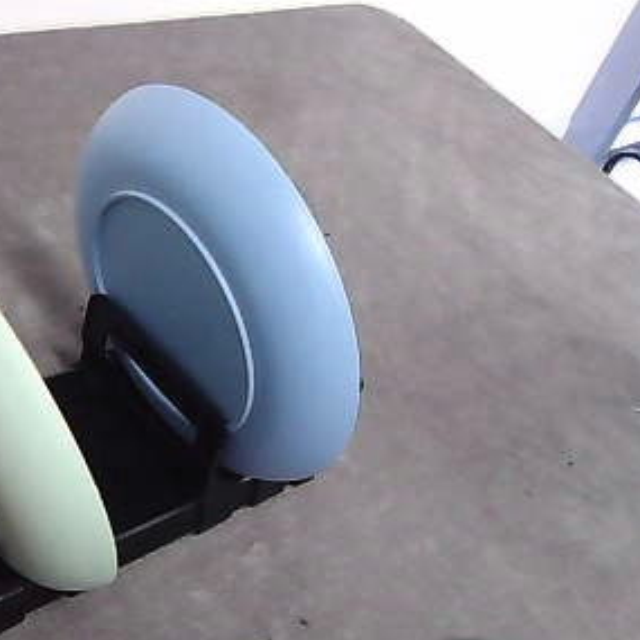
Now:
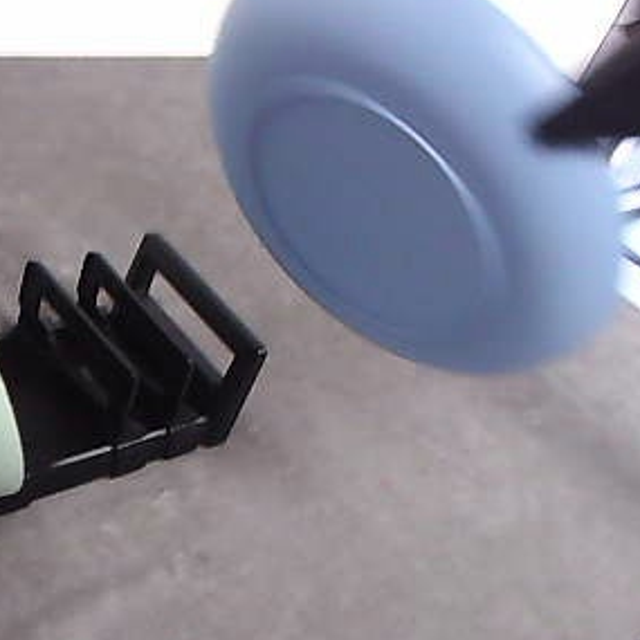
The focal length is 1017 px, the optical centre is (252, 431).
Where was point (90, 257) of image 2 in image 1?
hidden
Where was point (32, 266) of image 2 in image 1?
[96, 299]
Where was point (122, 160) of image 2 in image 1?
hidden
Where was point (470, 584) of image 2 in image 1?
[593, 626]
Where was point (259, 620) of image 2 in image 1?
out of view
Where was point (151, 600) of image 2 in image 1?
out of view
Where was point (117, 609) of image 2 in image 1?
out of view
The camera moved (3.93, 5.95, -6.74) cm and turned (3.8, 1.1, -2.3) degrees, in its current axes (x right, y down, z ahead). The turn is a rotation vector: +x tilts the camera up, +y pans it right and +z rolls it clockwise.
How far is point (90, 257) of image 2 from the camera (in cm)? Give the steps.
Match in image 1: hidden, so can't triangulate
Depth ≈ 63.4 cm
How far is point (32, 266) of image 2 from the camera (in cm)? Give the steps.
Match in image 1: (96, 299)
Lens distortion: small
Corrected for the turn = (96, 299) rotated by (-3.8, -1.1, 2.3) degrees = (81, 360)
Shift in y = 360 − 266 = 94 px
Pixels from centre = 360 − 431 = -71 px
Depth = (focal length × move down − pixels from centre × move ahead) / shift = (1017 × 5.95 − (-71) × (-6.74)) / 94 = (6051.15 − 478.54) / 94 = 5572.61 / 94 = 59.3 cm
